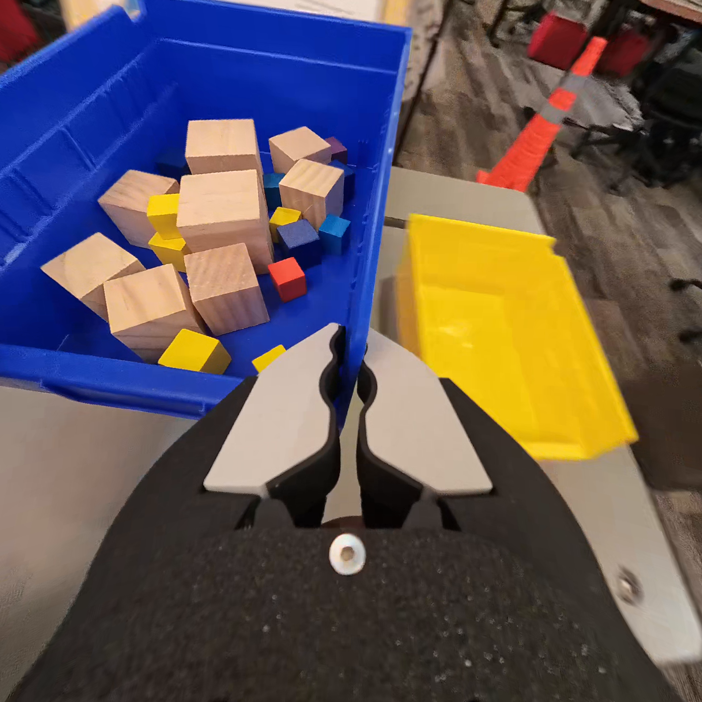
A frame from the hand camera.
- Which has more distance from the camera: the spot at pixel [552, 15] or the spot at pixel [136, 128]?
= spot at pixel [552, 15]
- Give me the difference in range between the spot at pixel [473, 340] and the spot at pixel [116, 226], the first being farther. (Unit: m) Round it.
= 0.21
- Work out how far the spot at pixel [345, 700] is from the camera's viewpoint. (Unit: m) Round it.
= 0.04
- Distance, the spot at pixel [54, 95] to the spot at pixel [456, 98] (m)? Round it.
= 3.01
- Does the spot at pixel [54, 95] appear closer to the camera than the spot at pixel [456, 98] in this picture? (yes/no)
= yes
- Can you estimate how far the spot at pixel [473, 340] is from the spot at pixel [116, 226] (m)? Round it.
= 0.43
- How much is the distance from the spot at pixel [136, 128] to the spot at pixel [345, 700] (m)? Round it.
= 0.34
